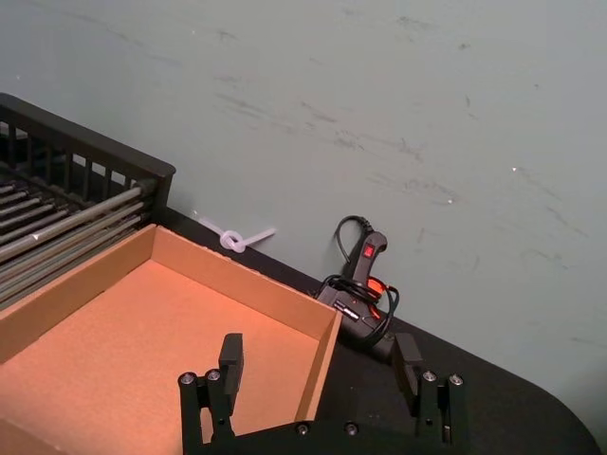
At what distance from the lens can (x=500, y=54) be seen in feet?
1.02

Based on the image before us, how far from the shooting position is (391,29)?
0.33m

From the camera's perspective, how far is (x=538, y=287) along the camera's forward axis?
0.37 m

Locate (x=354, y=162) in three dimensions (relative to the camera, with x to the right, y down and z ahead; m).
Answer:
(0.050, -0.072, 0.383)

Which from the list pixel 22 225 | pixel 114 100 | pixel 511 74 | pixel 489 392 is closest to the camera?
pixel 511 74

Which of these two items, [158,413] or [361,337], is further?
[361,337]

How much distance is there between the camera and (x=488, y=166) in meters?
0.34

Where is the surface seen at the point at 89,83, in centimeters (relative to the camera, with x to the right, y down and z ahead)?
(-26.6, -18.4, 45.5)

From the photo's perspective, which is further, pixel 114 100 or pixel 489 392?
pixel 114 100

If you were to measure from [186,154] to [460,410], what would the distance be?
1.309 feet

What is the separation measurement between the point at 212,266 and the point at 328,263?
0.14m

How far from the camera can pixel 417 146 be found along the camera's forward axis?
357 mm

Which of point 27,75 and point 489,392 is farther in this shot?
point 27,75

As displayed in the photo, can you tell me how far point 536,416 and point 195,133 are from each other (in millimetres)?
469

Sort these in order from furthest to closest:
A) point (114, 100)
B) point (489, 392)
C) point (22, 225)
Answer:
point (114, 100) → point (489, 392) → point (22, 225)

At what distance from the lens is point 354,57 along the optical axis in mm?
347

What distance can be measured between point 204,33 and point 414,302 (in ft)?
1.21

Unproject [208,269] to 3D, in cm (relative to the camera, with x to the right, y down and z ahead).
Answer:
(-9.4, 3.5, 36.1)

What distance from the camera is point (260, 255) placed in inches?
17.75

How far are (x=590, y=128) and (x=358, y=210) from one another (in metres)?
0.21

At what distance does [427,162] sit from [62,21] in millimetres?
451

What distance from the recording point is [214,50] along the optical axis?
1.277 ft

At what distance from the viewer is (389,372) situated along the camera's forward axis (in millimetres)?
350
